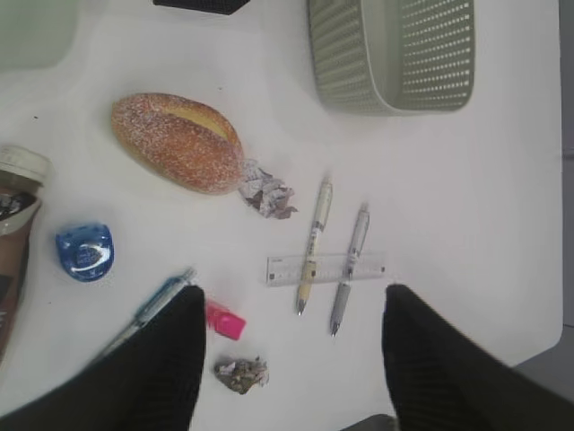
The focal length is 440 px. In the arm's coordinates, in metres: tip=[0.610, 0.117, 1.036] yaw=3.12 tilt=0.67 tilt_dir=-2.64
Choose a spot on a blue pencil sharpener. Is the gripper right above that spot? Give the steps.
Blue pencil sharpener: pixel (84, 246)
Spot straight below the gripper: (98, 227)
Error right in the image ≈ -0.010 m
Error up in the image ≈ -0.012 m
Image right, in the arm's axes = (cos(yaw), sin(yaw)) = (cos(3.12), sin(3.12)) = (-1.000, 0.022)
Image up, in the arm's axes = (-sin(yaw), cos(yaw)) = (-0.022, -1.000)
Move = error right × image right + error up × image up = -0.010 × (-1.000, 0.022) + (-0.012) × (-0.022, -1.000) = (0.010, 0.012) m
Goal = tip + move = (0.610, 0.117) + (0.010, 0.012) = (0.620, 0.129) m
Length of the move = √(0.010² + 0.012²) = 0.016 m
Lined up (within 0.02 m)? 0.016 < 0.02, so yes
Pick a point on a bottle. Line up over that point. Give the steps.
Bottle: pixel (24, 168)
Spot straight below the gripper: (98, 227)
Error right in the image ≈ -0.047 m
Error up in the image ≈ 0.043 m
Image right, in the arm's axes = (cos(yaw), sin(yaw)) = (cos(3.12), sin(3.12)) = (-1.000, 0.022)
Image up, in the arm's axes = (-sin(yaw), cos(yaw)) = (-0.022, -1.000)
Move = error right × image right + error up × image up = -0.047 × (-1.000, 0.022) + 0.043 × (-0.022, -1.000) = (0.046, -0.044) m
Goal = tip + move = (0.610, 0.117) + (0.046, -0.044) = (0.656, 0.073) m
Length of the move = √(0.046² + (-0.044)²) = 0.064 m
Lined up already (within 0.02 m)? 0.064 ≥ 0.02, so no
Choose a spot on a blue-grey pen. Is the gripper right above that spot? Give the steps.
Blue-grey pen: pixel (361, 226)
Spot straight below the gripper: (98, 227)
Error right in the image ≈ 0.271 m
Error up in the image ≈ -0.014 m
Image right, in the arm's axes = (cos(yaw), sin(yaw)) = (cos(3.12), sin(3.12)) = (-1.000, 0.022)
Image up, in the arm's axes = (-sin(yaw), cos(yaw)) = (-0.022, -1.000)
Move = error right × image right + error up × image up = 0.271 × (-1.000, 0.022) + (-0.014) × (-0.022, -1.000) = (-0.271, 0.020) m
Goal = tip + move = (0.610, 0.117) + (-0.271, 0.020) = (0.339, 0.137) m
Length of the move = √((-0.271)² + 0.020²) = 0.272 m
Lined up (within 0.02 m)? 0.272 ≥ 0.02, so no
